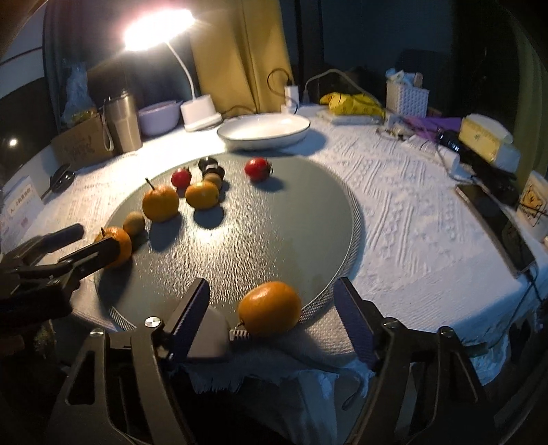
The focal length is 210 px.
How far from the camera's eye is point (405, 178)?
249 millimetres

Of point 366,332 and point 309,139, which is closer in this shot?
point 366,332

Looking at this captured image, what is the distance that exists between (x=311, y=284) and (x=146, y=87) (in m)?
0.731

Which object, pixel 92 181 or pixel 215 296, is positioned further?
pixel 92 181

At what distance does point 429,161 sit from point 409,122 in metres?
0.119

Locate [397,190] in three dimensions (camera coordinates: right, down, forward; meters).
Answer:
(0.158, -0.041, 0.230)

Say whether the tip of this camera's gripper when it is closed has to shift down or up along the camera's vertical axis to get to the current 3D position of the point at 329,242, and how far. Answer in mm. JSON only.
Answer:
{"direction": "up", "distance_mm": 20}

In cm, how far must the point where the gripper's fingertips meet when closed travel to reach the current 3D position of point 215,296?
5.0

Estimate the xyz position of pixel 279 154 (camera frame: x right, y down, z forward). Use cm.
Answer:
(1.2, -10.9, 32.0)

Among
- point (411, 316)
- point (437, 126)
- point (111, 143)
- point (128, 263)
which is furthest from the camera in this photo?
point (111, 143)

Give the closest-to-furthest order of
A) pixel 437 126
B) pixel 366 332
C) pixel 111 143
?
1. pixel 366 332
2. pixel 437 126
3. pixel 111 143

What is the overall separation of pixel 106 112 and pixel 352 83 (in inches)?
24.73

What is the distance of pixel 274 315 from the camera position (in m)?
0.108

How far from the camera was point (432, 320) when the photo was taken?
0.113 metres

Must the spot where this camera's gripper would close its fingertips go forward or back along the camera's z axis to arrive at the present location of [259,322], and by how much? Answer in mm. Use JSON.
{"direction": "back", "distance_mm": 22}

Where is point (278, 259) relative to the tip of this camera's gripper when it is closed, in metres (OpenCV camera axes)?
(0.004, -0.008, 0.041)

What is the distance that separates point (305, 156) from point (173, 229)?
0.218 m

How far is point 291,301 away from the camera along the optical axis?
0.113m

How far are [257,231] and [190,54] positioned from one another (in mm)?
568

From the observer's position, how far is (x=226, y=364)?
11.1 centimetres

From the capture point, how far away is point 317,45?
43.6 cm

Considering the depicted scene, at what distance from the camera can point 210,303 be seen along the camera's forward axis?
0.143m

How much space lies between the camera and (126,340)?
0.060 m

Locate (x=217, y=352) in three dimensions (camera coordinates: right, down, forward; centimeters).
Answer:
(-3.3, 7.8, 10.8)

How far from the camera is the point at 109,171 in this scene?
1.182 feet

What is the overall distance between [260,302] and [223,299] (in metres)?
0.048
